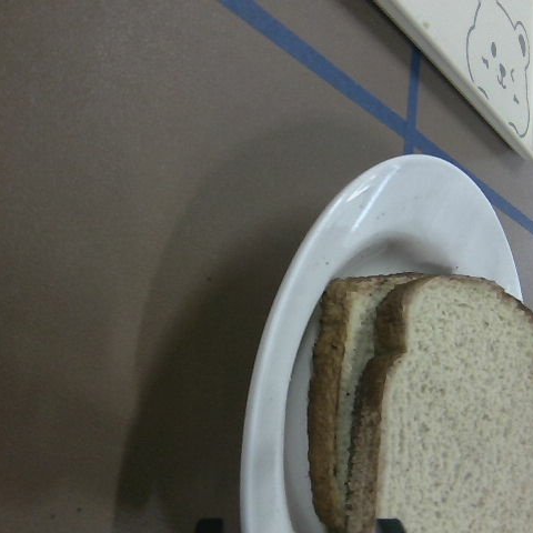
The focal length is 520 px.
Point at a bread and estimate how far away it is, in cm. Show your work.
Pixel: (343, 350)
Edges: (311, 483), (373, 276)
Apparent size = √((373 - 311)² + (483 - 276)²) = 216 px
Physical size ≈ 7.9 cm
Depth = focal length × physical size / apparent size = 520 × 7.9 / 216 = 19.0 cm
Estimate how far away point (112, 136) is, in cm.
15.4
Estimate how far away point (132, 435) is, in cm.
15.6
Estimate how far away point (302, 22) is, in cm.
21.6
